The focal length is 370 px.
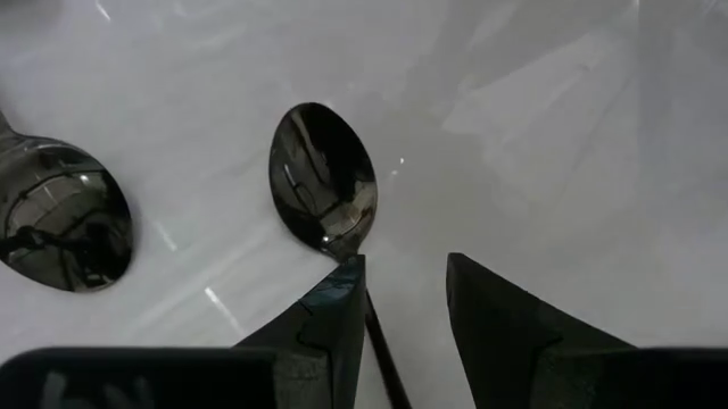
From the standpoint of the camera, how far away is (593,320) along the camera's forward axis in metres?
0.15

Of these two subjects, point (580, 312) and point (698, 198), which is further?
point (698, 198)

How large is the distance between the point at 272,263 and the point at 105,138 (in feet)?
0.27

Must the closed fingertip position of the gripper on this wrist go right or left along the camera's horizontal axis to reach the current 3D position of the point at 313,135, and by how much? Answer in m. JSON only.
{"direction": "left", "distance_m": 0.030}

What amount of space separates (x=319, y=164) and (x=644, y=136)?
179 mm

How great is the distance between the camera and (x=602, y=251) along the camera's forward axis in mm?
165

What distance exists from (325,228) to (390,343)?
48 millimetres

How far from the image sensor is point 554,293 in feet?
0.50

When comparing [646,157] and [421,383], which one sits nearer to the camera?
[421,383]

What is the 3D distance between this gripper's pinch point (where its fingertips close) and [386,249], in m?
0.04

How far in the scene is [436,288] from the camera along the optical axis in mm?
145

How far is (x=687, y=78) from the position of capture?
22.0cm

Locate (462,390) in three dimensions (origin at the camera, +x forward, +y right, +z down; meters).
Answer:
(0.133, 0.035, 0.067)

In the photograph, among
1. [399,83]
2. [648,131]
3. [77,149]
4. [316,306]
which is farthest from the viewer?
[648,131]

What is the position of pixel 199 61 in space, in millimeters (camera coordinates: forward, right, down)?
(160, -73, -64)

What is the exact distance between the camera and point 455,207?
159 millimetres

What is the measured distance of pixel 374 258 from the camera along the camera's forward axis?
14.4 cm

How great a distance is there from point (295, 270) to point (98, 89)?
0.11 metres

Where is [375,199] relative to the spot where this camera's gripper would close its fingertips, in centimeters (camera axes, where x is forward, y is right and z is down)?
(3.4, -0.7, -2.2)

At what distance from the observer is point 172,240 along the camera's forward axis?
132 mm

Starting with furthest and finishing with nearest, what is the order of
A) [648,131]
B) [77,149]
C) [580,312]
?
[648,131], [580,312], [77,149]

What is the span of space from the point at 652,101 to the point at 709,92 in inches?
1.81

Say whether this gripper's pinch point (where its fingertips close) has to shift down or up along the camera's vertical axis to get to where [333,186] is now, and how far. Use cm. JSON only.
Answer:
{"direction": "up", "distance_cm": 2.6}

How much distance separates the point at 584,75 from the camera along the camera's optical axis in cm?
20.3

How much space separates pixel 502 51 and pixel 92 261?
207mm

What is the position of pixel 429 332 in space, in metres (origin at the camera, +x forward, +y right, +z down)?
(0.138, 0.024, 0.047)

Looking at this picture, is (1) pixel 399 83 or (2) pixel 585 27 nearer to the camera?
(1) pixel 399 83
